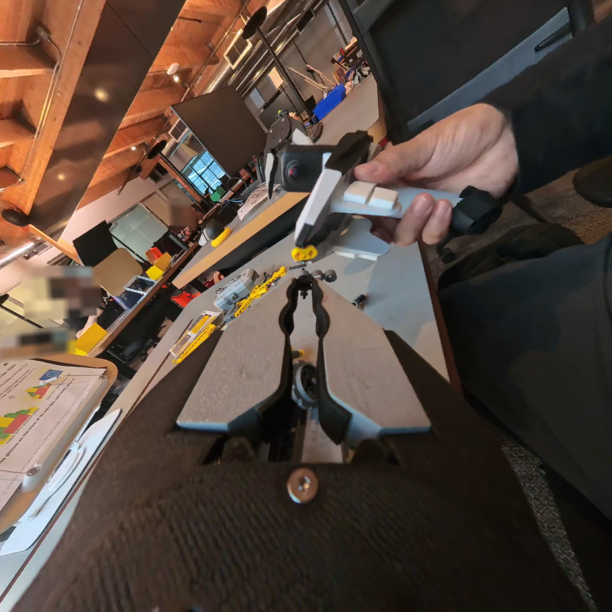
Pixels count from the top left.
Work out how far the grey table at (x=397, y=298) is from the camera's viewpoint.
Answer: 242 millimeters
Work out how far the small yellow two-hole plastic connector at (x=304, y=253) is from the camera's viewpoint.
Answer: 158 millimeters
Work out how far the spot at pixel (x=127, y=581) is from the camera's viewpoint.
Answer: 39 millimeters
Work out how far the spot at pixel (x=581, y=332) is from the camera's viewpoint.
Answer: 212 millimeters
